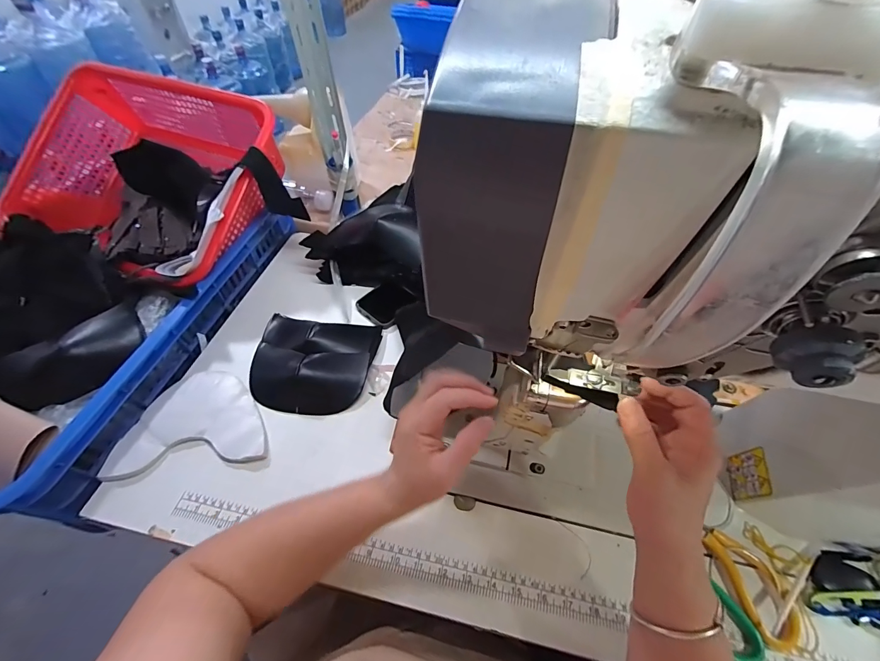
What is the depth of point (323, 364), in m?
0.504
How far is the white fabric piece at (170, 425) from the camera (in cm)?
48.2
